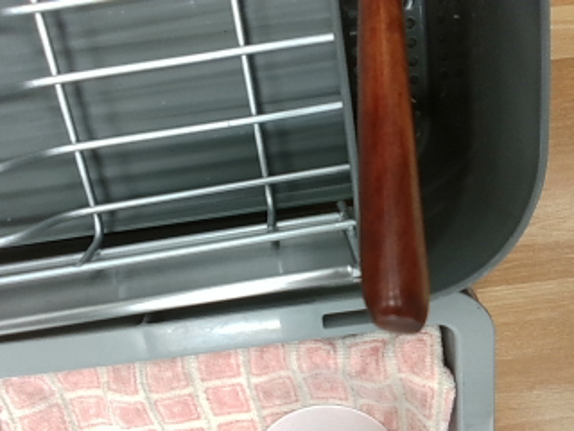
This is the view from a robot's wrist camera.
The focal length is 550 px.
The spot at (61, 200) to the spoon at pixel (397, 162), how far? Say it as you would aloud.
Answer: Twenty-three centimetres.
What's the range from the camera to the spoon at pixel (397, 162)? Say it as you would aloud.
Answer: Ten centimetres.
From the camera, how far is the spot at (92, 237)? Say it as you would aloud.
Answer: Twenty-eight centimetres.
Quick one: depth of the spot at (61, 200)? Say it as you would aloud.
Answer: Twenty-eight centimetres.
